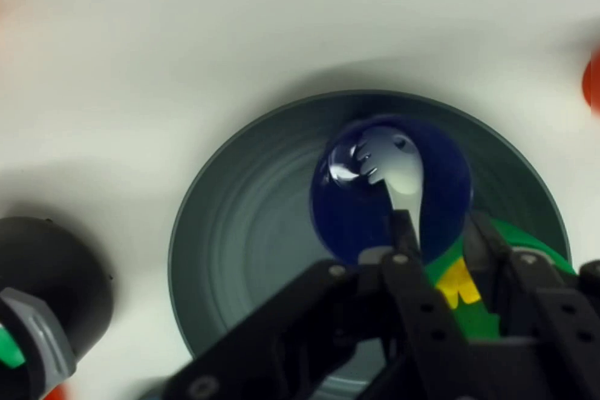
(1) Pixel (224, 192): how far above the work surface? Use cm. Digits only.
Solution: 2.3
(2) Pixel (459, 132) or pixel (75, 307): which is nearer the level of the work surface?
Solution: pixel (459, 132)
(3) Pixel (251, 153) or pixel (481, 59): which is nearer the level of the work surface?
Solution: pixel (481, 59)
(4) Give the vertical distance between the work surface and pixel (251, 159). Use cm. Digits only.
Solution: 2.3
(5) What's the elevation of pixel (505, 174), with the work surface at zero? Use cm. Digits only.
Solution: 1.7
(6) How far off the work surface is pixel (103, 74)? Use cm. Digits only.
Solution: 0.0
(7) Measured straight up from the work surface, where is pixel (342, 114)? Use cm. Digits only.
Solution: 2.3
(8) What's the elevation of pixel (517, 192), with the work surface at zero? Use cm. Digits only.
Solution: 1.7
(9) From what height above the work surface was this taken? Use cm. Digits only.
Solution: 28.6
